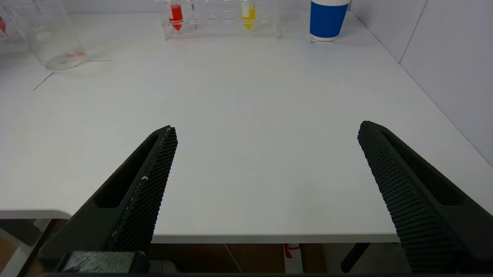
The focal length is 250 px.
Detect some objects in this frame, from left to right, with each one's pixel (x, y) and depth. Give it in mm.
- clear glass beaker: [46, 26], 385 mm
- clear test tube rack: [202, 18], 583 mm
- blue paper cup: [327, 17], 457 mm

